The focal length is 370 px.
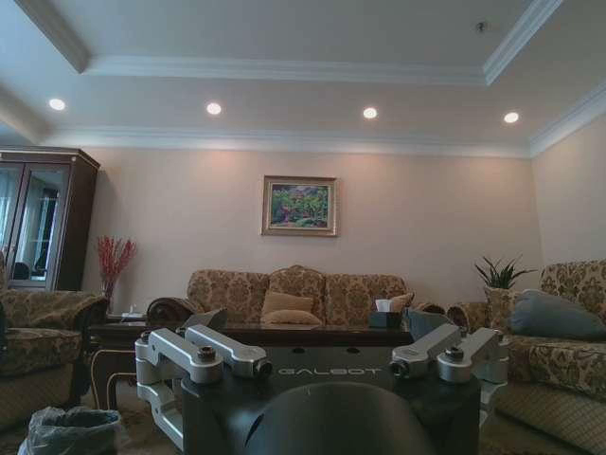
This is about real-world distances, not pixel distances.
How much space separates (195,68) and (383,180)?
2199 mm

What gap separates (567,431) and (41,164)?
4434 mm

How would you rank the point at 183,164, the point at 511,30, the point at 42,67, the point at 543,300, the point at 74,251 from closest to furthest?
the point at 543,300, the point at 511,30, the point at 42,67, the point at 74,251, the point at 183,164

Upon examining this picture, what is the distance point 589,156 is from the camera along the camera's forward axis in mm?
3356

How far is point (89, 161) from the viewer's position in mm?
3796

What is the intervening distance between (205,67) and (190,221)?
1.542 meters

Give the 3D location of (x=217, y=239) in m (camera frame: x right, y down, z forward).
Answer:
(-0.843, 0.098, 3.878)

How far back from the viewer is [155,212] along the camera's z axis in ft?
12.884

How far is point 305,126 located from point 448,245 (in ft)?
6.515

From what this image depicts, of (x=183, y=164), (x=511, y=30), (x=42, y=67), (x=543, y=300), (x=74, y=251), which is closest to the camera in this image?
(x=543, y=300)

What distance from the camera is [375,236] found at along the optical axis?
3.920 m

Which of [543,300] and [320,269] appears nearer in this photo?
[543,300]

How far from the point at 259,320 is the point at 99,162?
99.62 inches

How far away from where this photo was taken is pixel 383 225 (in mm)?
3949

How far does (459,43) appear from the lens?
287.8cm

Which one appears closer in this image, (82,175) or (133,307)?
(133,307)

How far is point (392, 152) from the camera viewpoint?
4.142 meters

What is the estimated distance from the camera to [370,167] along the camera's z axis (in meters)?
4.099

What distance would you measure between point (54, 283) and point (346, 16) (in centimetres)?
334.2

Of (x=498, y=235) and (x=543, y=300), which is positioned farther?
(x=498, y=235)

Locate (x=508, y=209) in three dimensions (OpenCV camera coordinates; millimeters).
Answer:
(2300, -228, 4013)

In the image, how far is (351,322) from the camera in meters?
3.153

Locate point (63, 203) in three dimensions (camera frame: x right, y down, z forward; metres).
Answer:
(-2.232, -0.253, 3.507)
